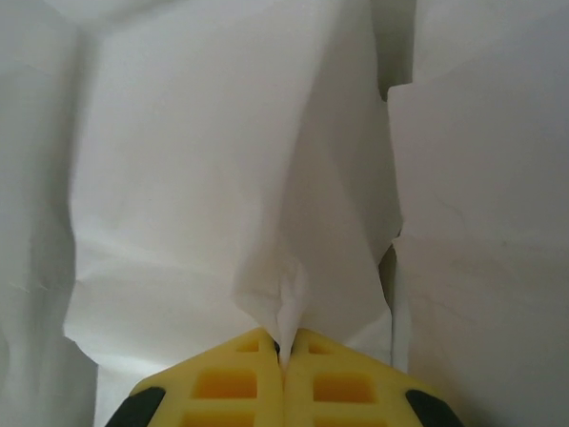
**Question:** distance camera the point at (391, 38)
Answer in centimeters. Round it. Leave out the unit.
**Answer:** 8

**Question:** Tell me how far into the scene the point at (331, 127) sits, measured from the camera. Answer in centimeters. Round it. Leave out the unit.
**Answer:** 8

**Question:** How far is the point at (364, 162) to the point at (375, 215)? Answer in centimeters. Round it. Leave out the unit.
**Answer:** 1

